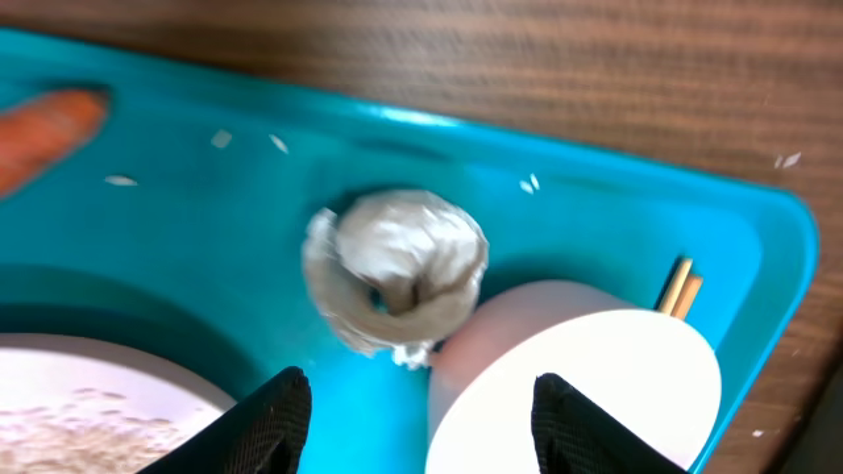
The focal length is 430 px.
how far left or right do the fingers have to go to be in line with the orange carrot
Left: 0.100 metres.
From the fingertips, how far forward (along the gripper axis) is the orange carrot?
Around 0.046 metres.
